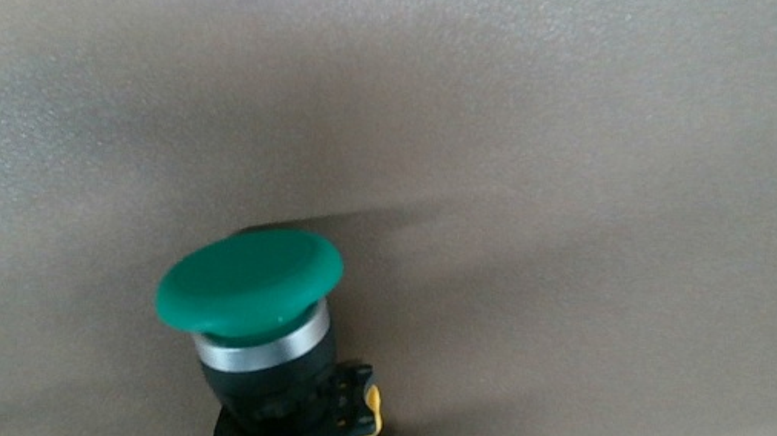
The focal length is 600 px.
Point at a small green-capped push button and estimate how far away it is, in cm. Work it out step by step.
Location: (244, 289)
Edge pixels: (161, 318), (340, 258)
Size in pixels = sqrt((340 - 161)^2 + (318 - 258)^2) = 189 px
True size ≈ 3.8 cm
Depth = focal length * true size / size in pixels = 600 * 3.8 / 189 = 12.1 cm
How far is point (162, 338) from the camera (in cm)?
15.2
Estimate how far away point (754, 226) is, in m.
0.13
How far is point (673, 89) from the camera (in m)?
0.12
